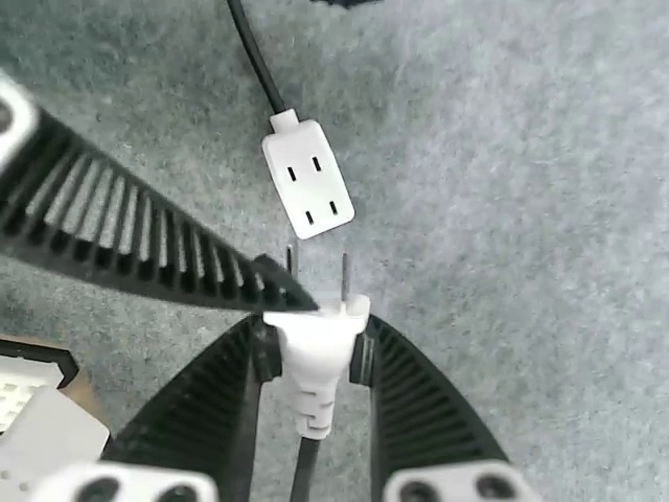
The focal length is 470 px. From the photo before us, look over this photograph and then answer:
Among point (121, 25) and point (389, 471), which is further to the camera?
point (121, 25)

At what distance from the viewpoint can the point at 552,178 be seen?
250 mm

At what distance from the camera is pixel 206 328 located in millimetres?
251

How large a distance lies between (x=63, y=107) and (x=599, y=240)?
27.9 cm

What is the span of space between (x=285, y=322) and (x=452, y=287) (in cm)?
16.9

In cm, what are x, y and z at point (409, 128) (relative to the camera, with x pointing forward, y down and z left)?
(23.1, -6.1, -3.2)

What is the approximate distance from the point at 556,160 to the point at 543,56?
52 millimetres

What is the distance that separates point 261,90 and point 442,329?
0.16 m

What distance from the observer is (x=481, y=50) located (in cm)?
22.4

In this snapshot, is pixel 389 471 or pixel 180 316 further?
pixel 180 316

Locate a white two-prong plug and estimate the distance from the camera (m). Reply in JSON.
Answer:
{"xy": [310, 362], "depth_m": 0.114}

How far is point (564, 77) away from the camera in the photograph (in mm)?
233

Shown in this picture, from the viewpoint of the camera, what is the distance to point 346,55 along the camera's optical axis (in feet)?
0.71

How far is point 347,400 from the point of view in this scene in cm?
27.8

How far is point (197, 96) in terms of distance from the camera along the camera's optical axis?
8.43 inches

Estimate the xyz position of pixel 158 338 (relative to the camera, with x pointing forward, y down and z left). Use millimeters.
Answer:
(248, 46, 98)

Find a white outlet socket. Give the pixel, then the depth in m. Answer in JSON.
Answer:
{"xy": [306, 182], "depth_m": 0.214}

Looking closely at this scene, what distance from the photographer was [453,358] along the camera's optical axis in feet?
0.92

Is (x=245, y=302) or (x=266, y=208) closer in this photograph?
(x=245, y=302)
